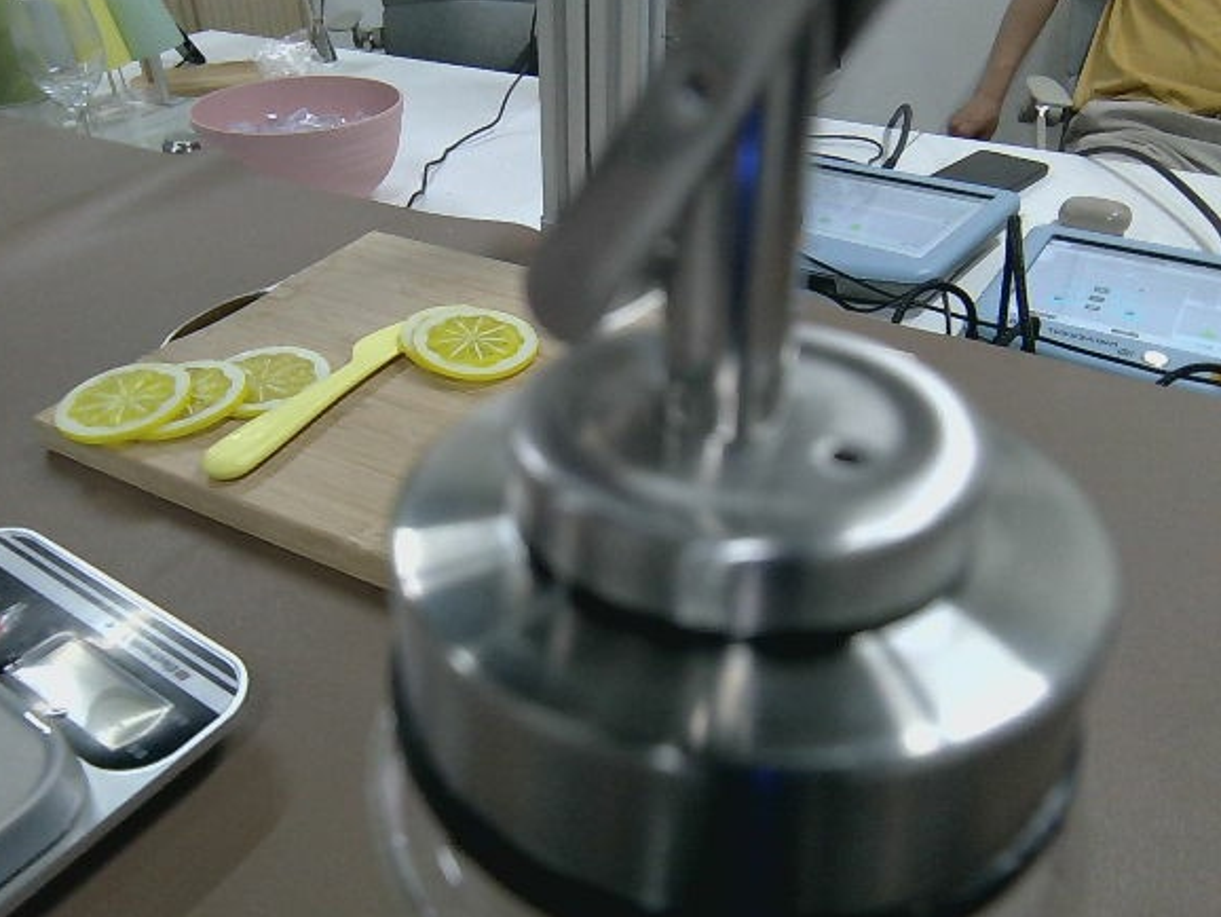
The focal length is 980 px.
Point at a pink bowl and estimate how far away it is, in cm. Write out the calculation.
Position in the image: (349, 157)
Edges: (195, 106), (397, 143)
Apparent size = sqrt((397 - 195)^2 + (143 - 106)^2) = 205 px
Physical size ≈ 19.4 cm
Depth = focal length * physical size / apparent size = 980 * 19.4 / 205 = 92.7 cm
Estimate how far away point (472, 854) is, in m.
0.166
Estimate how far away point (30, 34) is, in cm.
97.6
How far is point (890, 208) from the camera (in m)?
0.848
